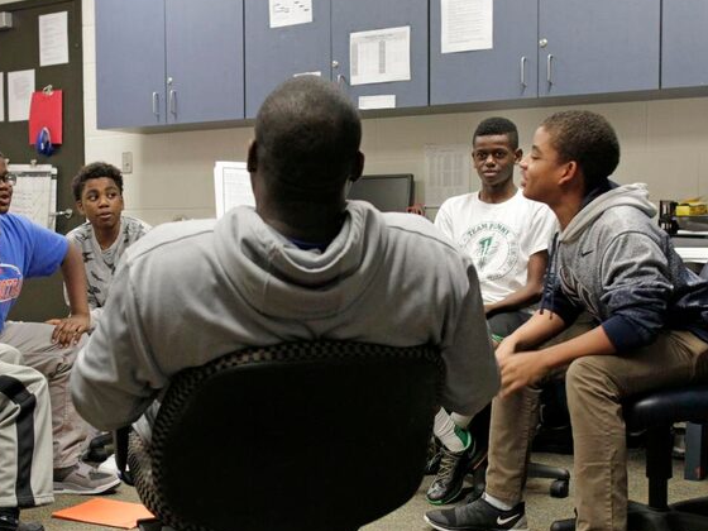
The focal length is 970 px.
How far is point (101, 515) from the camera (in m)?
2.861
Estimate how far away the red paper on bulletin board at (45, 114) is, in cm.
531.6
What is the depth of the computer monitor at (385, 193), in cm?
422.3
